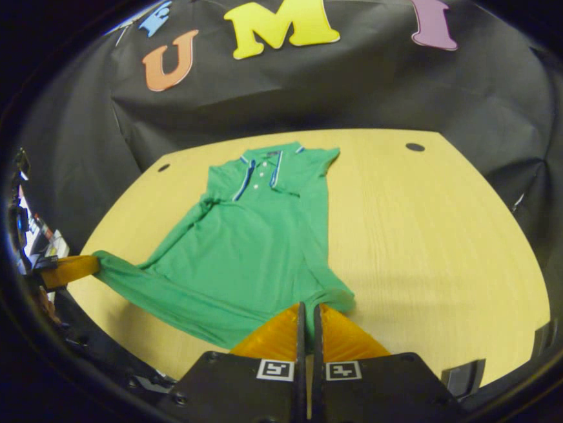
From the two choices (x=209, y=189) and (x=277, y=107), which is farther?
(x=277, y=107)

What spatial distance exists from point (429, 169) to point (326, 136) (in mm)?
317

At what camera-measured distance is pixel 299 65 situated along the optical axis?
47.2cm

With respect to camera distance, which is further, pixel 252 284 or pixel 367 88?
pixel 367 88

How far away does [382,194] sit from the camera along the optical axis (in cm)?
33.3

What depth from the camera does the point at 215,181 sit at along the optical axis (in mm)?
466

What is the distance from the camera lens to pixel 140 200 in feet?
1.750

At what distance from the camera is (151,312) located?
227 mm

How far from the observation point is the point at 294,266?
26.4 cm

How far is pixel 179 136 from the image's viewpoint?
2.583 ft

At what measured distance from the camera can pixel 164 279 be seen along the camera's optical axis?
28.0cm

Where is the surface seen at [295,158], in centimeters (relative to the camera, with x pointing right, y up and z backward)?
(3.0, 14.1, -46.8)

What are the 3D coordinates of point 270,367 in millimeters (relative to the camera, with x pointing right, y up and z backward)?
(-8, -71, -61)

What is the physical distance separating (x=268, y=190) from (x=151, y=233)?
284 mm

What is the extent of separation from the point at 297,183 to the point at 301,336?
0.331 m

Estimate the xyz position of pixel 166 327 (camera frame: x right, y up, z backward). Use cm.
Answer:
(-18.0, -18.7, -22.3)

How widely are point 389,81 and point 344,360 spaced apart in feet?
2.273

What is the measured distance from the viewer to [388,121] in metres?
0.540

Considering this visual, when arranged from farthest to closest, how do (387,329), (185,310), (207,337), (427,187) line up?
(427,187) → (185,310) → (207,337) → (387,329)

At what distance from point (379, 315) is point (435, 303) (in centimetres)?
7.4

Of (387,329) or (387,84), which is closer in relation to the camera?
(387,329)

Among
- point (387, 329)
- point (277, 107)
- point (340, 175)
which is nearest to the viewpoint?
point (387, 329)

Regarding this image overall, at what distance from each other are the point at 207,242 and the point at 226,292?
10.8cm
